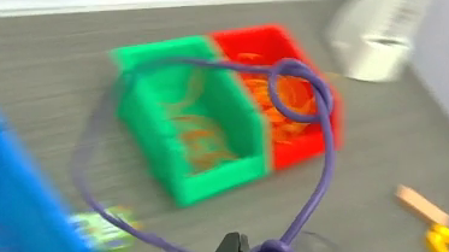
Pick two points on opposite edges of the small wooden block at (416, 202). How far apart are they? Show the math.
Actual size: about 8.3 cm
Edges: (397, 189), (448, 224)
Size in pixels = sqrt((448 - 397)^2 + (224 - 189)^2) = 62 px
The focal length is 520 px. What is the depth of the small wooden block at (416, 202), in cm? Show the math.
Distance = focal length * actual size / size in pixels = 520 * 8.3 / 62 = 69.6 cm
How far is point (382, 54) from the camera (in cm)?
80.3
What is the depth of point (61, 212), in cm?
40.6
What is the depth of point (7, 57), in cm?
60.5
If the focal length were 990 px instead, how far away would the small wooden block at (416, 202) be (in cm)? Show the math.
Distance = focal length * actual size / size in pixels = 990 * 8.3 / 62 = 132.5 cm
